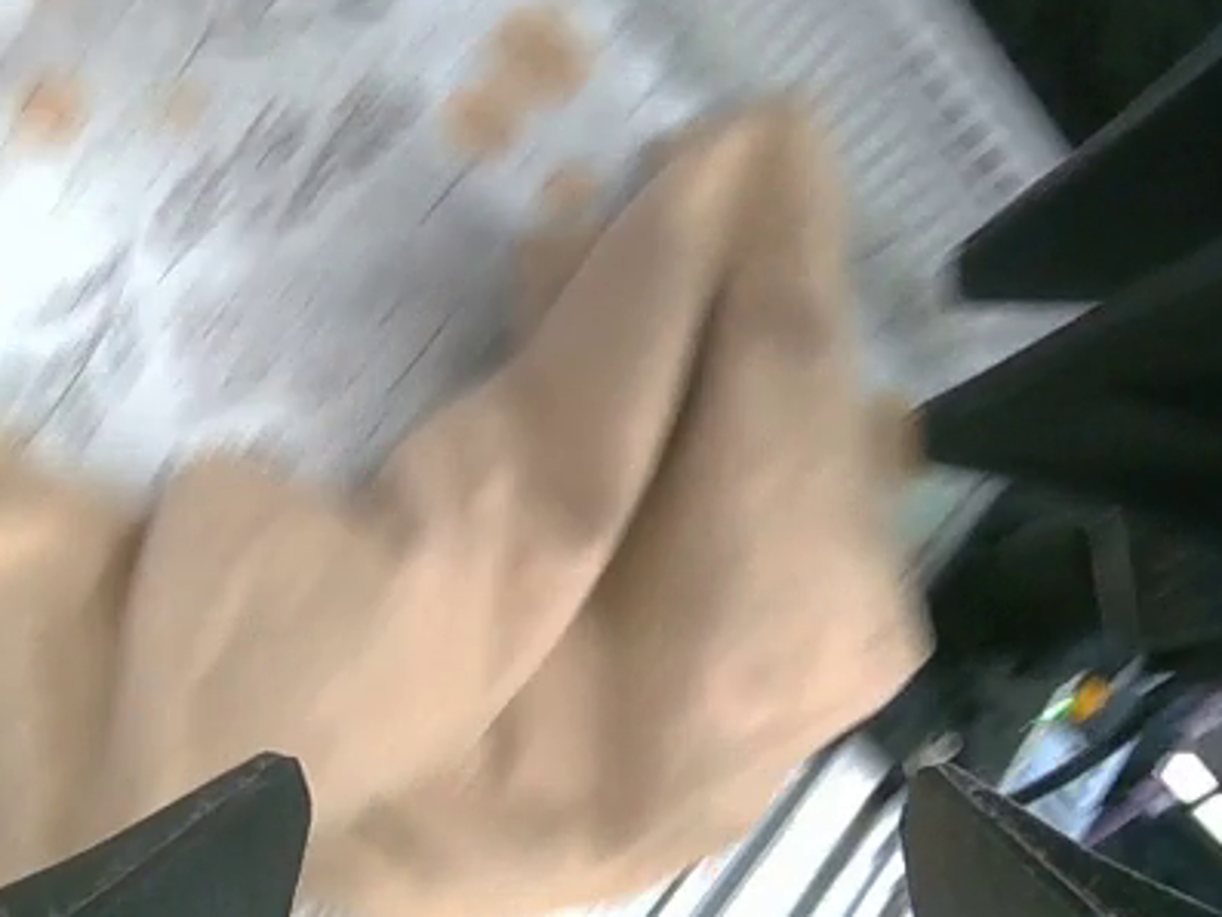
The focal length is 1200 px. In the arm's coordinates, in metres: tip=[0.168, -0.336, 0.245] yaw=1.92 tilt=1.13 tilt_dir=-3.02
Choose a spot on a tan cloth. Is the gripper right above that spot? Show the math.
Tan cloth: pixel (546, 653)
Going straight down, the gripper lands at: (258, 840)
Gap right in the image ~ 0.058 m
Gap up in the image ~ 0.048 m
Image right, in the arm's axes = (cos(yaw), sin(yaw)) = (cos(1.92), sin(1.92)) = (-0.342, 0.940)
Image up, in the arm's axes = (-sin(yaw), cos(yaw)) = (-0.940, -0.342)
Move = gap right * image right + gap up * image up = 0.058 * (-0.342, 0.940) + 0.048 * (-0.940, -0.342) = (-0.065, 0.038) m
Goal = tip + move = (0.168, -0.336) + (-0.065, 0.038) = (0.103, -0.298) m
Distance to move = sqrt((-0.065)**2 + 0.038**2) = 0.075 m
Lined up (within 0.02 m)? 0.075 >= 0.02, so no
